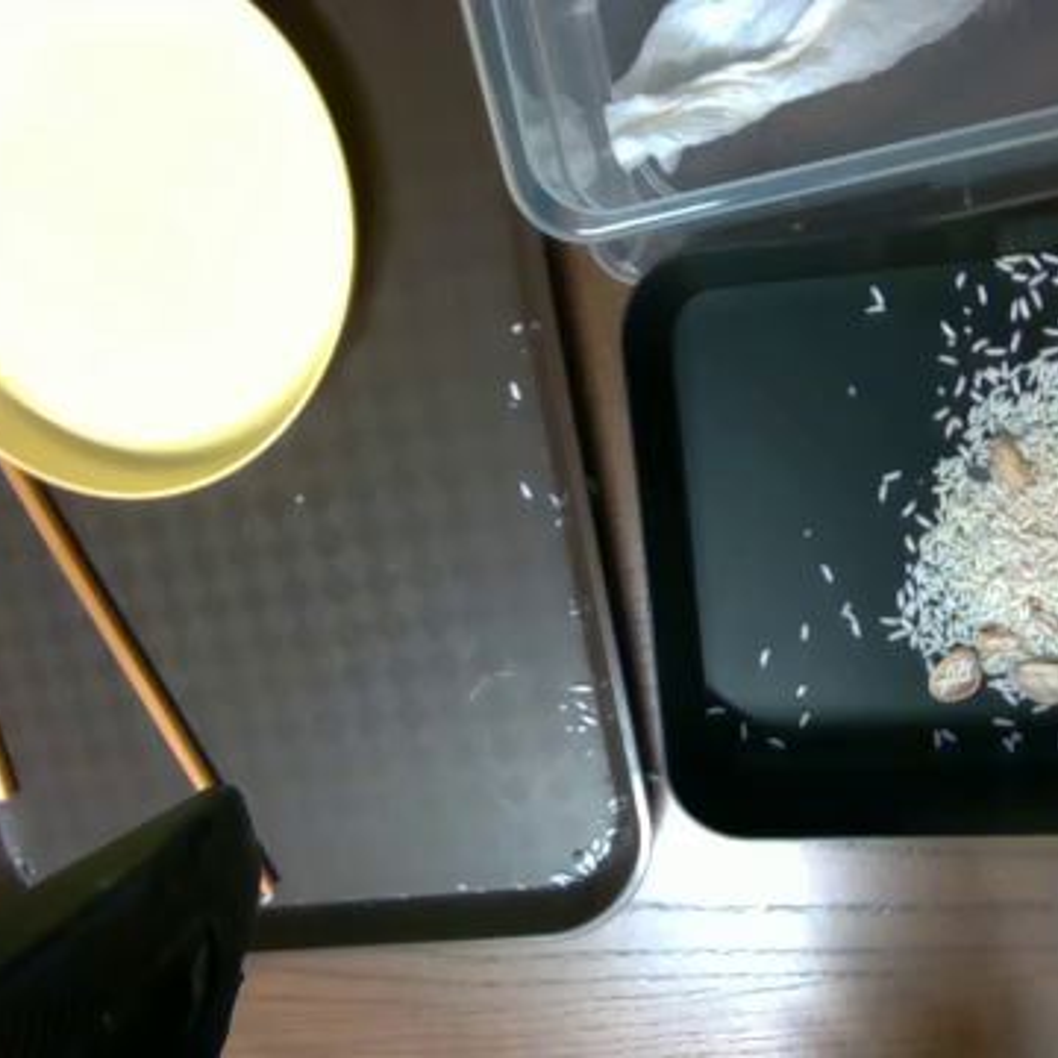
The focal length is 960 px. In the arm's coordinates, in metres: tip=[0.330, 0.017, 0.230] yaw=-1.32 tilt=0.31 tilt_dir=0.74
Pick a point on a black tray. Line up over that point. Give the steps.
Black tray: pixel (765, 451)
Spot straight below the gripper: (757, 522)
Offset right in the picture ≈ 0.002 m
Offset up in the picture ≈ 0.025 m
Picture right, in the arm's axes = (cos(yaw), sin(yaw)) = (cos(-1.32), sin(-1.32)) = (0.248, -0.969)
Picture up, in the arm's axes = (-sin(yaw), cos(yaw)) = (0.969, 0.248)
Move = offset right × picture right + offset up × picture up = 0.002 × (0.248, -0.969) + 0.025 × (0.969, 0.248) = (0.025, 0.004) m
Target = tip + move = (0.330, 0.017) + (0.025, 0.004) = (0.355, 0.021) m
Length of the move = √(0.025² + 0.004²) = 0.025 m
Already lined up (within 0.02 m)? 0.025 ≥ 0.02, so no
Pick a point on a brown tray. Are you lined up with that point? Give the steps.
Brown tray: pixel (360, 601)
Spot straight below the gripper: (757, 522)
Offset right in the picture ≈ -0.148 m
Offset up in the picture ≈ -0.034 m
Picture right, in the arm's axes = (cos(yaw), sin(yaw)) = (cos(-1.32), sin(-1.32)) = (0.248, -0.969)
Picture up, in the arm's axes = (-sin(yaw), cos(yaw)) = (0.969, 0.248)
Move = offset right × picture right + offset up × picture up = -0.148 × (0.248, -0.969) + (-0.034) × (0.969, 0.248) = (-0.070, 0.135) m
Target = tip + move = (0.330, 0.017) + (-0.070, 0.135) = (0.260, 0.152) m
Length of the move = √((-0.070)² + 0.135²) = 0.152 m
Lined up (within 0.02 m)? 0.152 ≥ 0.02, so no
